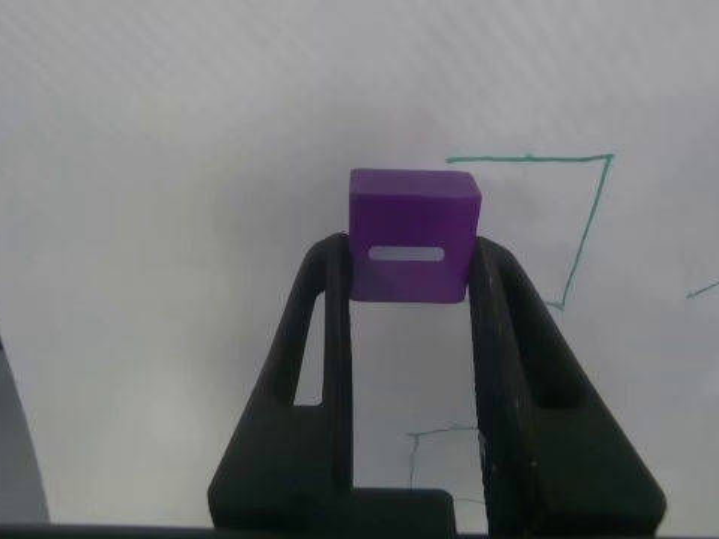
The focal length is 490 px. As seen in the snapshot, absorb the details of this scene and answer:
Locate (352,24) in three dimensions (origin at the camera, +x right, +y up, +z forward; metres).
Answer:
(-0.002, 0.063, 0.125)

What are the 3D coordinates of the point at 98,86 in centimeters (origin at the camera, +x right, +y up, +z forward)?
(-7.3, 5.1, 13.7)

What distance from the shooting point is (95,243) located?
163 mm

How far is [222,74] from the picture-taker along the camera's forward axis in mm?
133

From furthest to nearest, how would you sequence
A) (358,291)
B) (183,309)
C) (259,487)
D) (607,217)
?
(183,309), (607,217), (358,291), (259,487)

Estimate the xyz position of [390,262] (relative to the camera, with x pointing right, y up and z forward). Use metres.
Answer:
(0.008, 0.002, 0.118)

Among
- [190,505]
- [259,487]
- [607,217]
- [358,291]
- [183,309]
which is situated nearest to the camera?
[259,487]

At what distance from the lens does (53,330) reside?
0.183 metres

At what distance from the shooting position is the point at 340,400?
0.082m

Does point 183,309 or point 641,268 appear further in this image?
point 183,309

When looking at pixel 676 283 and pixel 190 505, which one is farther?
pixel 190 505

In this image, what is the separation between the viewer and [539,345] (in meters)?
0.091

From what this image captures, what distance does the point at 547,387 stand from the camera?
0.086m

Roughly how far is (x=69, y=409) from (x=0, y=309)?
51 mm

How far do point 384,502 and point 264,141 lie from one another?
0.108m

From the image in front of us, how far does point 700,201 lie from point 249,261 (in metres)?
0.140

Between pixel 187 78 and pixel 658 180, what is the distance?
13.7 cm

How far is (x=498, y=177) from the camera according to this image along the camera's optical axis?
0.142 metres

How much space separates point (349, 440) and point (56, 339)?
156 mm

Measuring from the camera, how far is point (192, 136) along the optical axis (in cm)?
14.3

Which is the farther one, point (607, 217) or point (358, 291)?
point (607, 217)

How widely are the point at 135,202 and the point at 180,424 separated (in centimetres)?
10.0

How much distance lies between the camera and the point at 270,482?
6.8 cm
